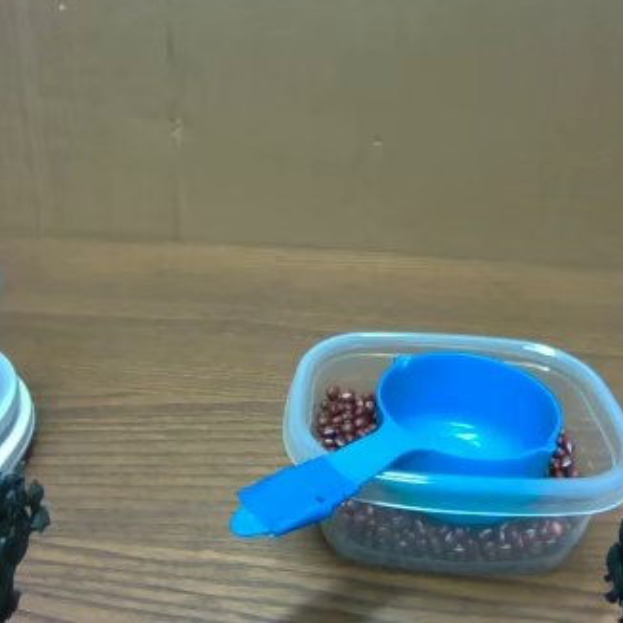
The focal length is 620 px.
Q: how far do the fingers have to go forward to get to the tub @ x=461, y=543
I need it in centimeters. Tell me briefly.
A: Still 12.7 cm.
Q: Relative to the gripper's current aim, how far over and up or down is the tub @ x=461, y=543? I need it in centimeters. Reply in plain English.
A: 5.7 cm to the right and 14.9 cm down in the end effector's frame.
